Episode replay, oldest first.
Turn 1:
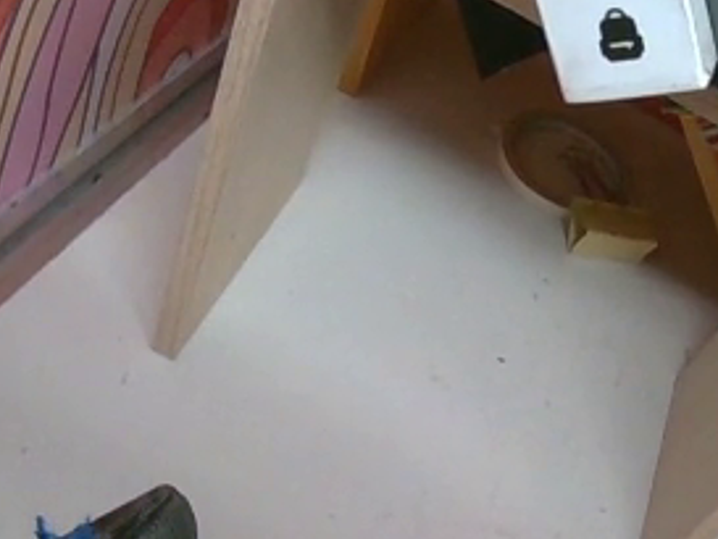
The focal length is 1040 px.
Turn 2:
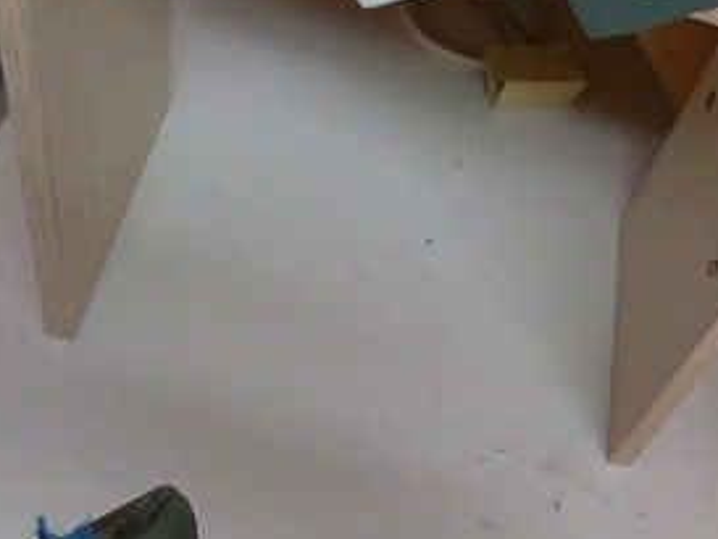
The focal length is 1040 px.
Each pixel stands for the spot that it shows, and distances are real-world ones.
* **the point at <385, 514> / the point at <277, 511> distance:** 1.7 inches
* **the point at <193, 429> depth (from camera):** 17.5 inches
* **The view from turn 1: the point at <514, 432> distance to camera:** 20.4 inches
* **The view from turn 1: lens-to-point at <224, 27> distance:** 28.7 inches
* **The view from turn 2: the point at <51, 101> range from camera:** 14.2 inches
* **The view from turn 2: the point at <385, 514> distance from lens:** 17.0 inches
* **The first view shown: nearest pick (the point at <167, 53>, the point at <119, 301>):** the point at <119, 301>
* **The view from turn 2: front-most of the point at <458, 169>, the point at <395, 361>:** the point at <395, 361>
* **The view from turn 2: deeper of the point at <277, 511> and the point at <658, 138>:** the point at <658, 138>
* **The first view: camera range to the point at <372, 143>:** 25.0 inches
